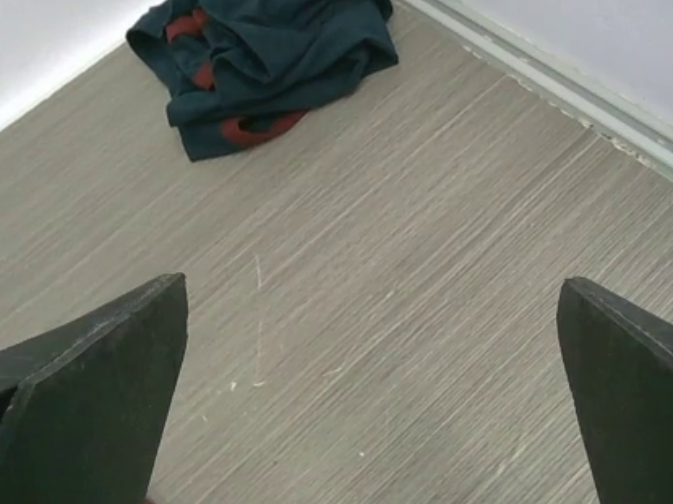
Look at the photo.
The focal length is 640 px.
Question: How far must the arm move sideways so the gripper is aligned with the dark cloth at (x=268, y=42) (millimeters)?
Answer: Left by 78 mm

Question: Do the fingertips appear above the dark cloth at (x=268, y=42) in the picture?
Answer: No

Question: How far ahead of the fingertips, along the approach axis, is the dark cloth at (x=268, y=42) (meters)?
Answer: 0.310 m

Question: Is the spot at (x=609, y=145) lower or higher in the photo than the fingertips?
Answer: Higher

